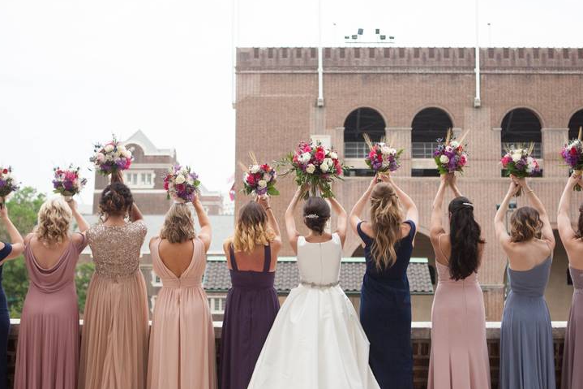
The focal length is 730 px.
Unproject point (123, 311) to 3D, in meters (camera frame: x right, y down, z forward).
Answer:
(-1.43, 1.00, 6.27)

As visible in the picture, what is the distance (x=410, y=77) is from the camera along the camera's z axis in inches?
1167

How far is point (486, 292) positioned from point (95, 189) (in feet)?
115

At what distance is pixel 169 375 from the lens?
6.15 metres

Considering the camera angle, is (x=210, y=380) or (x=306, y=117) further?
(x=306, y=117)

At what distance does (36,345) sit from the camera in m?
6.21

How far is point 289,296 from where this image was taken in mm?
6275

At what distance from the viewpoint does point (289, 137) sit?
29.3m

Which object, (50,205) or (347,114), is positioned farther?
(347,114)

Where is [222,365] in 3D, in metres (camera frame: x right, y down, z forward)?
(-0.60, 1.48, 6.34)

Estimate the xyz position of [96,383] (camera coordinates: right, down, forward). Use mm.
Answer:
(-1639, 1592, 6171)

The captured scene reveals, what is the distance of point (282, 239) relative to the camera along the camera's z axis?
28.3 meters

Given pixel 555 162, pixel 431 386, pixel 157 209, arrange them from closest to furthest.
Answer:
pixel 431 386 → pixel 555 162 → pixel 157 209

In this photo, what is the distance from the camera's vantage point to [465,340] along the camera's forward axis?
614 centimetres

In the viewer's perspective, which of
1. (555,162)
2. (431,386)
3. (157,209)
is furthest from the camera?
(157,209)

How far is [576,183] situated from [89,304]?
455 cm

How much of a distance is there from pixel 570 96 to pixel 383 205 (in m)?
25.7

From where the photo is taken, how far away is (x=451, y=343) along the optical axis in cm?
615

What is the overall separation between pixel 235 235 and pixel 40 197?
49.9m

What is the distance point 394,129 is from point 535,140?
7.54m

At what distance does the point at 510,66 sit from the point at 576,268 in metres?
24.7

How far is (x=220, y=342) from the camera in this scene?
6780 millimetres

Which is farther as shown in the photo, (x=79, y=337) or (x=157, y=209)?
(x=157, y=209)
